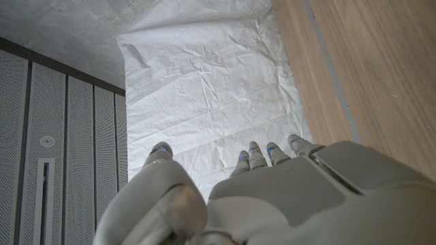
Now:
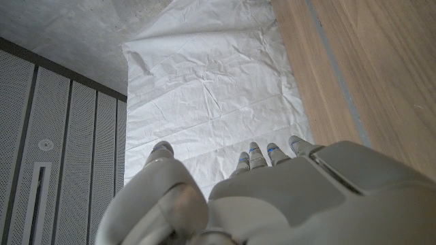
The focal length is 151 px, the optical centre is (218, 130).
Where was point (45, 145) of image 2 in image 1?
[47, 141]
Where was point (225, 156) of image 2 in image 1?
[225, 145]
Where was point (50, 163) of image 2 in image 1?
[53, 159]
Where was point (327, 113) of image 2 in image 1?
[320, 102]
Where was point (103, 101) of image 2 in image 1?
[100, 95]
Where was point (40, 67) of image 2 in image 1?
[34, 63]
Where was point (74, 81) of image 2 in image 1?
[70, 76]
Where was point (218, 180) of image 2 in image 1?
[218, 168]
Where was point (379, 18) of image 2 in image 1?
[363, 14]
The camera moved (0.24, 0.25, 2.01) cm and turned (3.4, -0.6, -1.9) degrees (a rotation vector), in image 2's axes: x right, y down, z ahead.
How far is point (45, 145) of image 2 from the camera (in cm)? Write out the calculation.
Same point in image 1: (47, 141)
Lens distortion: small
With the camera's turn undone = (47, 141) rotated by (-3.4, 0.6, 1.9) degrees = (49, 144)
Shift in x = 49 - 45 = 4 px, too small to triangulate
Depth by eye ≈ 101.9 cm
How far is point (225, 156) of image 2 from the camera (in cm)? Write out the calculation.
Same point in image 1: (225, 145)
Lens distortion: small
With the camera's turn undone = (225, 145) rotated by (-3.4, 0.6, 1.9) degrees = (226, 154)
Shift in y = 154 - 156 = -2 px, too small to triangulate
Depth by eye ≈ 57.9 cm
